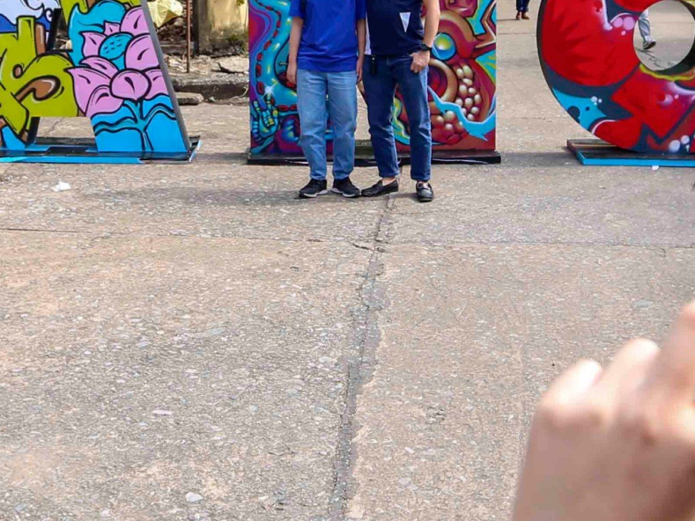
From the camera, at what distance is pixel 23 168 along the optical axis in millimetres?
9827

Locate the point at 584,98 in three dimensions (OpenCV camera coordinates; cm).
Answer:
(180, -123, 973)

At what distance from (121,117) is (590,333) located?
5.58 m

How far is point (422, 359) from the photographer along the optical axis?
5324 mm

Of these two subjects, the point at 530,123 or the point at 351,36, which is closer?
the point at 351,36

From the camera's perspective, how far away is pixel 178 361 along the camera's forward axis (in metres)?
5.37

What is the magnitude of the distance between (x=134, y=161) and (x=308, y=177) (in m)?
1.48

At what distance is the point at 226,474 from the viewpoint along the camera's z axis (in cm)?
431

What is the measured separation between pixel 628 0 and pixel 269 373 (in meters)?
5.46

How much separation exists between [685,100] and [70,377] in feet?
19.7

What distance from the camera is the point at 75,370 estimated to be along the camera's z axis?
5309 millimetres

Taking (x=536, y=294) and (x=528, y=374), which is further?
(x=536, y=294)

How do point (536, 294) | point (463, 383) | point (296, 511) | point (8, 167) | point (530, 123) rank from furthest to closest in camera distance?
point (530, 123), point (8, 167), point (536, 294), point (463, 383), point (296, 511)

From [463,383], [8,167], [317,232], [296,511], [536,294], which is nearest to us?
[296,511]

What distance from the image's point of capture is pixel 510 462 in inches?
170

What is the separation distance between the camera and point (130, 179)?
9347 mm

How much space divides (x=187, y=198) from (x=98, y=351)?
3.20 metres

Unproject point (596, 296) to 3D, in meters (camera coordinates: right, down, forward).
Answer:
(1.18, 0.17, 6.11)

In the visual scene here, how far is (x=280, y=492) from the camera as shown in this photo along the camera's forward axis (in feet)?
13.7

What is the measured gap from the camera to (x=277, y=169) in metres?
9.76

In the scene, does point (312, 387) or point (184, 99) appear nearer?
point (312, 387)

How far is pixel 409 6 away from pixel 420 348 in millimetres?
3518

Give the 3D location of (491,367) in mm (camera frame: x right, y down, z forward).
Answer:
(578, 426, 5207)
